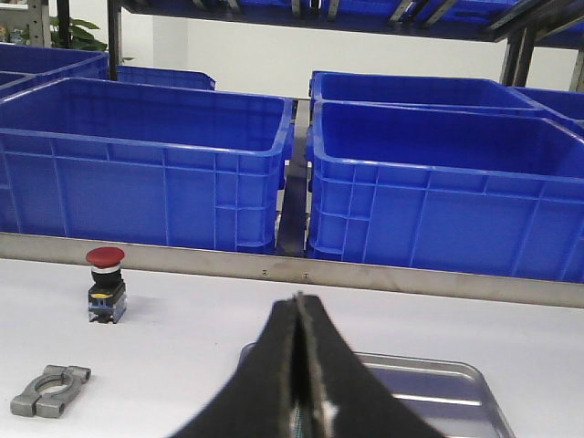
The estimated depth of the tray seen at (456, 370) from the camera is 44.5 centimetres.
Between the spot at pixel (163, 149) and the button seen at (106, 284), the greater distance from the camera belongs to the spot at pixel (163, 149).
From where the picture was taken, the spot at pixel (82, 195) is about 58.9 centimetres away.
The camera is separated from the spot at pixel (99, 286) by 47.8 centimetres.
